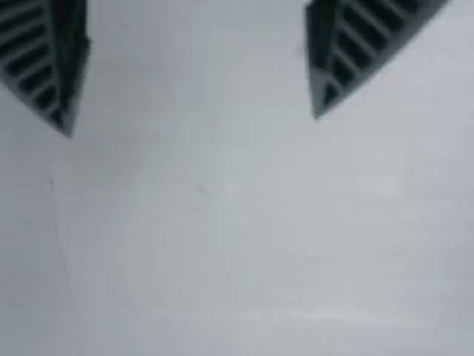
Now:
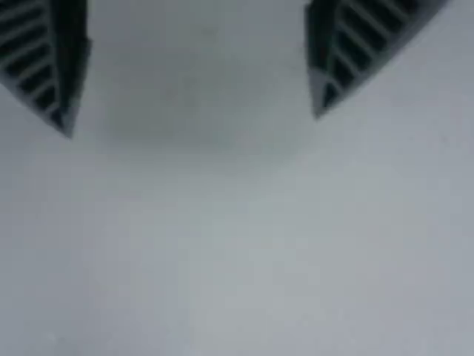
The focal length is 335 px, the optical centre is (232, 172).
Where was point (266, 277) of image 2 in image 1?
[300, 328]
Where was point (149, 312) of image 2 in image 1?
out of view
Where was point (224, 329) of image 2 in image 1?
out of view
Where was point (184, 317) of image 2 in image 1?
out of view
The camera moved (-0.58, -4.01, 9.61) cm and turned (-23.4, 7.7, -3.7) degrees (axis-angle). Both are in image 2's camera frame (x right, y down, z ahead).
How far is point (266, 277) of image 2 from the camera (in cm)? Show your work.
In image 1: (300, 328)
Lens distortion: small
Corrected for the turn = (300, 328) rotated by (23.4, -7.7, 3.7) degrees = (245, 182)
Disparity in y = 182 − 277 = -95 px
Pixels from centre = 182 − 172 = 10 px
Depth = (focal length × move down − pixels from centre × move ahead) ÷ disparity = (335 × (-4.01) − 10 × 9.61) ÷ (-95) = (-1343.35 − 96.1) ÷ (-95) = -1439.45 ÷ (-95) = 15.2 cm
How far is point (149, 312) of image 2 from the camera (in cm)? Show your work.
In image 1: out of view, so can't triangulate
Depth ≈ 15.6 cm
